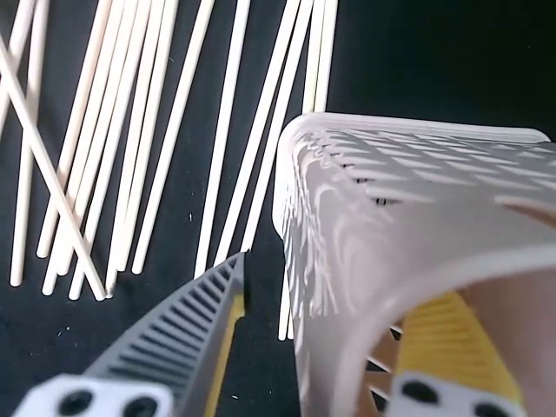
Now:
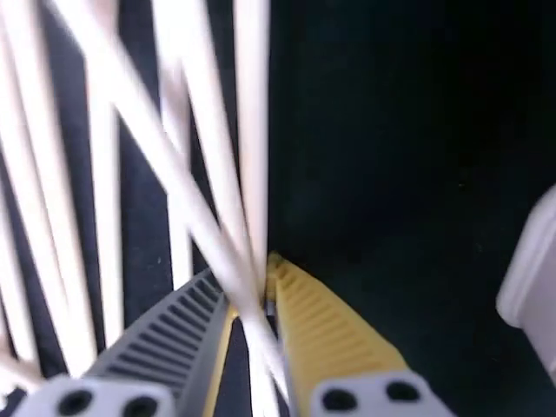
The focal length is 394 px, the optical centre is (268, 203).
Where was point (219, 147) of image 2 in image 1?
[228, 97]
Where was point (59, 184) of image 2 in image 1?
[151, 111]
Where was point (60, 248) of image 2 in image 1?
[138, 150]
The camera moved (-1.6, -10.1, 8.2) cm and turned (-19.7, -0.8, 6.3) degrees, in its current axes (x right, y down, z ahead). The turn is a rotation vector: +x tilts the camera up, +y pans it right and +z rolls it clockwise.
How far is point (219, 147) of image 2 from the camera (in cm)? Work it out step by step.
Same point in image 1: (228, 97)
Lens distortion: small
With the camera's turn undone = (228, 97) rotated by (19.7, 0.8, -6.3) degrees = (206, -64)
Disparity in y = -64 - 147 = -211 px
Pixels from centre = -64 - 203 = -267 px
Depth = (focal length · move down - pixels from centre · move ahead) / disparity = (394 · (-10.1) - (-267) · 8.2) / (-211) = (-3979.4 - (-2189.4)) / (-211) = -1790 / (-211) = 8.5 cm
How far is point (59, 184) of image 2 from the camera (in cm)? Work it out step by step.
Same point in image 1: (151, 111)
Lens distortion: small
With the camera's turn undone = (151, 111) rotated by (19.7, 0.8, -6.3) degrees = (121, -34)
Disparity in y = -34 - 184 = -218 px
Pixels from centre = -34 - 203 = -237 px
Depth = (focal length · move down - pixels from centre · move ahead) / disparity = (394 · (-10.1) - (-237) · 8.2) / (-218) = (-3979.4 - (-1943.4)) / (-218) = -2036 / (-218) = 9.3 cm
